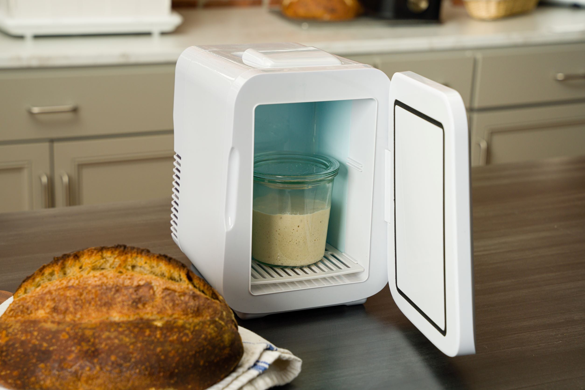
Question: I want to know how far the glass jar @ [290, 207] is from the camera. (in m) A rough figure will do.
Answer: The camera is 1.19 m from the glass jar @ [290, 207].

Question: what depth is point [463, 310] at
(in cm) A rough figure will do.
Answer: Estimated at 101 cm.

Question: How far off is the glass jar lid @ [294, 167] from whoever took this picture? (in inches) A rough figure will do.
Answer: Estimated at 49 in.

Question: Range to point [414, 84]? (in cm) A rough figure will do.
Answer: About 105 cm.

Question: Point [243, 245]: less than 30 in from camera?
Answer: No

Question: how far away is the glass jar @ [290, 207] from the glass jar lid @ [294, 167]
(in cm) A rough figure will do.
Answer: 7 cm

